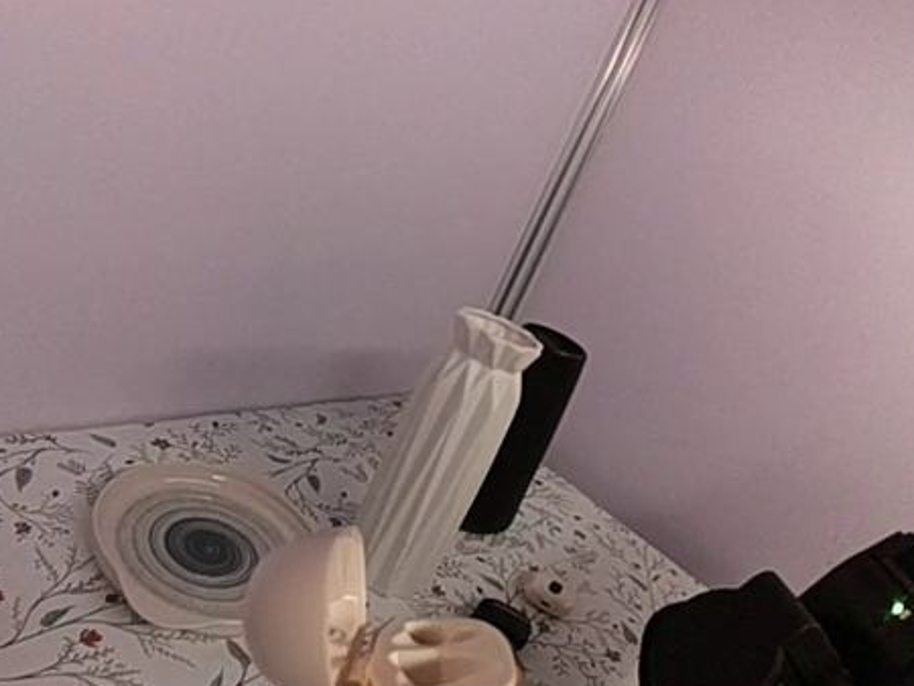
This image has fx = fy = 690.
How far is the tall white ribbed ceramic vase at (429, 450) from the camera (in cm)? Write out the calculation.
Real span ≈ 7.6 cm
Endpoints: (395, 433), (484, 477)
Span in pixels = √((484 - 395)² + (477 - 433)²) = 99 px
Depth = focal length × real span / span in pixels = 690 × 7.6 / 99 = 53.0 cm
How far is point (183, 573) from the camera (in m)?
0.476
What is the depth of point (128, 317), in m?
0.568
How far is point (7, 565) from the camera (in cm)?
41.2
